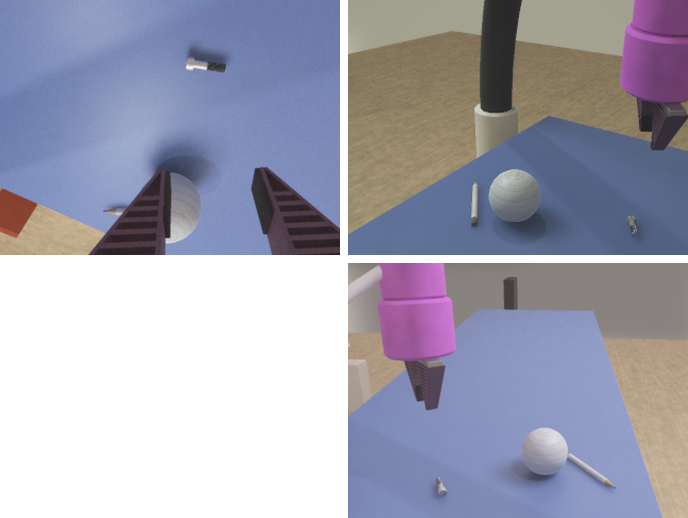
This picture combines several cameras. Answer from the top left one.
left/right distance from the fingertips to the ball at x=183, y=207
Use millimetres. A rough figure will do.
Left: 12 millimetres
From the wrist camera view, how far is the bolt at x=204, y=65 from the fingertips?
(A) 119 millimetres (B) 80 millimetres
A
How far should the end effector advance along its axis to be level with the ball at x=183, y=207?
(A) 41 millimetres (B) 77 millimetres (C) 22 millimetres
B
